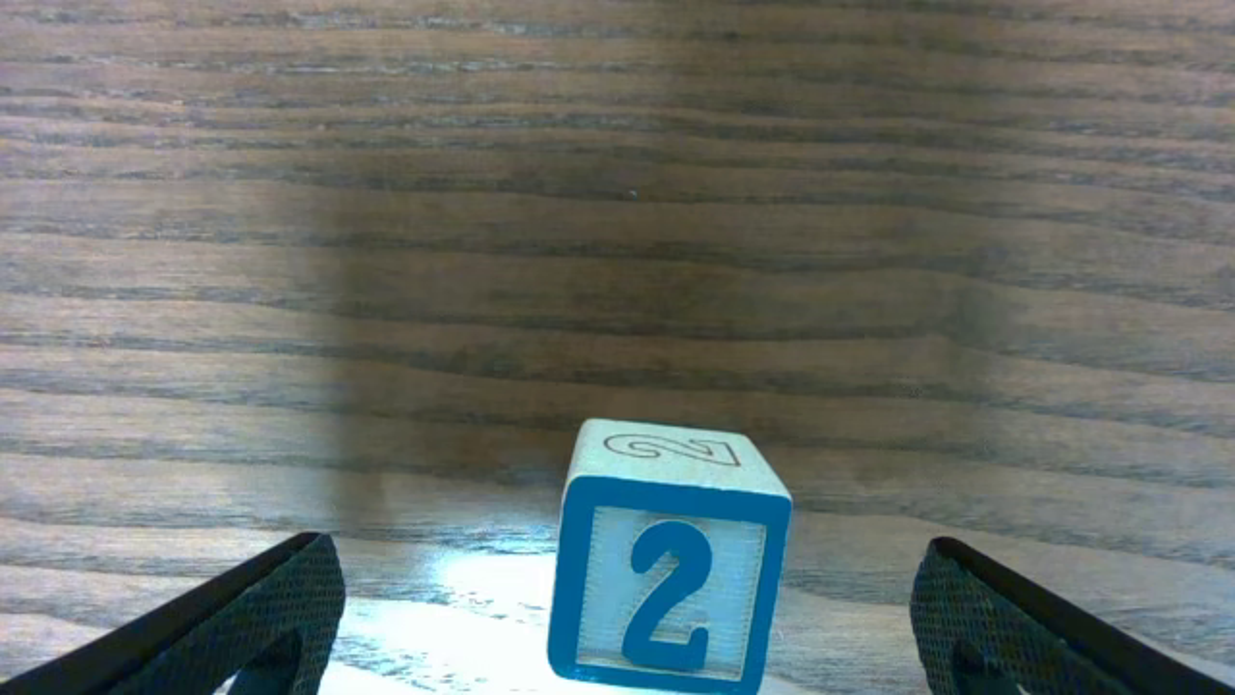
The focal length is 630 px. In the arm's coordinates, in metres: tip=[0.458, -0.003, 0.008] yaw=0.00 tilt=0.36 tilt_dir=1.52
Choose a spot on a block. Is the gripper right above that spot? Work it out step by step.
Block: at (676, 500)
Spot straight below the gripper: (615, 570)
Offset right in the image: about 0.008 m
Offset up in the image: about 0.016 m
Image right, in the arm's axes = (cos(yaw), sin(yaw)) = (cos(0.00), sin(0.00)) = (1.000, 0.000)
Image up, in the arm's axes = (-sin(yaw), cos(yaw)) = (0.000, 1.000)
Move = offset right * image right + offset up * image up = 0.008 * (1.000, 0.000) + 0.016 * (0.000, 1.000) = (0.008, 0.016) m
Target = tip + move = (0.458, -0.003) + (0.008, 0.016) = (0.466, 0.013) m
Length of the move = sqrt(0.008^2 + 0.016^2) = 0.018 m
Lined up (within 0.02 m)? 0.018 < 0.02, so yes
